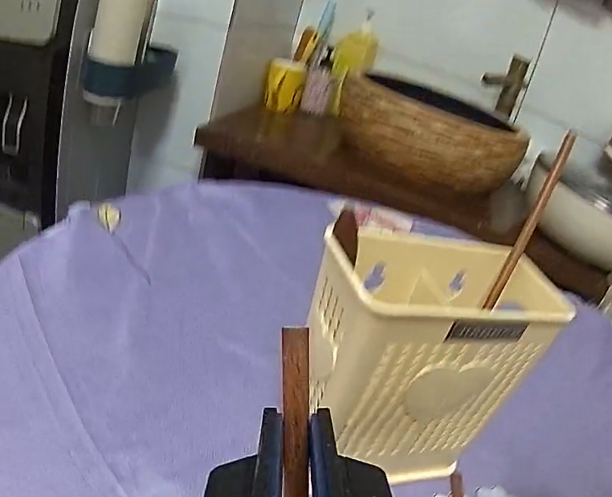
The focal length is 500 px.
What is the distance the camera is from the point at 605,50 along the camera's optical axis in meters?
0.99

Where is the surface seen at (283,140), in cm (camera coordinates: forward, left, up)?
(90.4, 4.0, 20.2)

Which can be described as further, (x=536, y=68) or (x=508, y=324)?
(x=536, y=68)

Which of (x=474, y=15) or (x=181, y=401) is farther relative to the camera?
(x=474, y=15)

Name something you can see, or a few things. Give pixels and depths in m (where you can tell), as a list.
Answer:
- cream utensil basket (422, 362): 0.238 m
- brown wooden chopstick (294, 386)

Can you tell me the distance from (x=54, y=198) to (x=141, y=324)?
526 mm

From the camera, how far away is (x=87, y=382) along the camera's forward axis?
31.3cm

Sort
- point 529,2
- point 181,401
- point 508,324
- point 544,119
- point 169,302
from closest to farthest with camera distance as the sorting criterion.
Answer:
1. point 508,324
2. point 181,401
3. point 169,302
4. point 529,2
5. point 544,119

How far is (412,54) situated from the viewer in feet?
3.73

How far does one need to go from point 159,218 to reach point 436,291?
0.33 meters

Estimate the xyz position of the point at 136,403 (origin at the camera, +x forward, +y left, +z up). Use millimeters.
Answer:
(312, 116, -104)

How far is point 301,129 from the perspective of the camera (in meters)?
1.00

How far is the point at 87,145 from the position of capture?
2.705ft

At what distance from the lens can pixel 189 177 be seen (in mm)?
985

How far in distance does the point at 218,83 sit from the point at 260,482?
89.8 cm

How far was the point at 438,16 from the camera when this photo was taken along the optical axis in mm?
1082

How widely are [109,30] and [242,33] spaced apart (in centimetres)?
30.6

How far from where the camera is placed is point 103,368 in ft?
1.08
